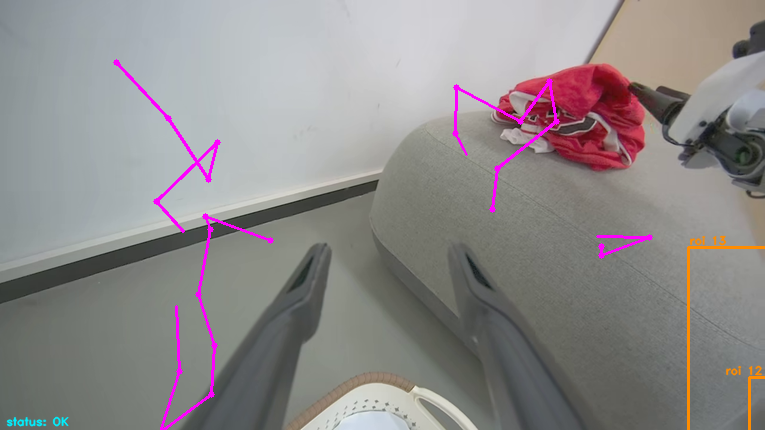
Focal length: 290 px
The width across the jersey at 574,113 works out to 0.118 m.
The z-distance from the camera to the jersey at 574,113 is 0.358 m.
